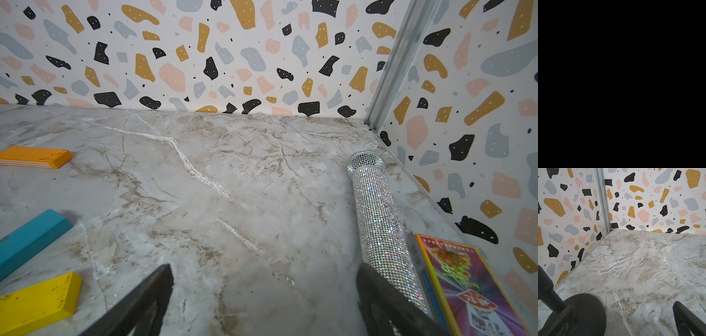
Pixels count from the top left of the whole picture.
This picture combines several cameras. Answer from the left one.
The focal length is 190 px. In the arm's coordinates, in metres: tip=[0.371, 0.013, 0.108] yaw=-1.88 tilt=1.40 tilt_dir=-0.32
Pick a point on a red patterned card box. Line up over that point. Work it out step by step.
Red patterned card box: at (466, 284)
Going straight down, the gripper lands at: (258, 334)
Error right in the picture ~ 0.180 m
Error up in the picture ~ 0.031 m
Picture right, in the arm's axes = (cos(yaw), sin(yaw)) = (cos(-1.88), sin(-1.88)) = (-0.304, -0.953)
Picture up, in the arm's axes = (-sin(yaw), cos(yaw)) = (0.953, -0.304)
Move = error right * picture right + error up * picture up = 0.180 * (-0.304, -0.953) + 0.031 * (0.953, -0.304) = (-0.025, -0.181) m
Goal = tip + move = (0.371, 0.013) + (-0.025, -0.181) = (0.346, -0.168) m
Length of the move = sqrt((-0.025)**2 + (-0.181)**2) = 0.183 m
Lined up already (within 0.02 m)? 0.183 >= 0.02, so no
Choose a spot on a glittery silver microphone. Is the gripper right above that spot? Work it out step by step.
Glittery silver microphone: at (378, 217)
Going straight down, the gripper lands at: (258, 334)
Error right in the picture ~ 0.122 m
Error up in the picture ~ 0.085 m
Picture right, in the arm's axes = (cos(yaw), sin(yaw)) = (cos(-1.88), sin(-1.88)) = (-0.304, -0.953)
Picture up, in the arm's axes = (-sin(yaw), cos(yaw)) = (0.953, -0.304)
Move = error right * picture right + error up * picture up = 0.122 * (-0.304, -0.953) + 0.085 * (0.953, -0.304) = (0.044, -0.142) m
Goal = tip + move = (0.371, 0.013) + (0.044, -0.142) = (0.415, -0.129) m
Length of the move = sqrt(0.044**2 + (-0.142)**2) = 0.149 m
Lined up (within 0.02 m)? 0.149 >= 0.02, so no
